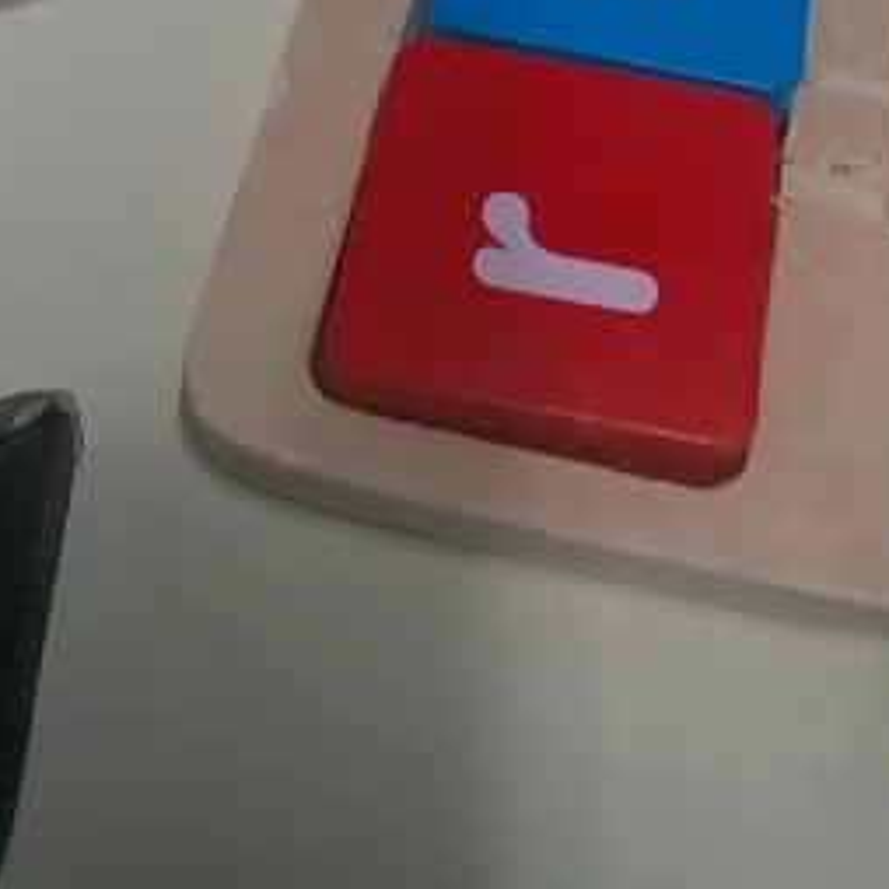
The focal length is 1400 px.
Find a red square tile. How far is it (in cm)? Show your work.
Pixel: (561, 236)
Endpoints: (354, 216), (766, 298)
Size in pixels = sqrt((766 - 354)^2 + (298 - 216)^2) = 420 px
Real size: about 3.2 cm
Distance = focal length * real size / size in pixels = 1400 * 3.2 / 420 = 10.7 cm
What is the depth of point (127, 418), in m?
0.113
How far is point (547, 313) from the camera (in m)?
0.104
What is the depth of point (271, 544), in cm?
10.9
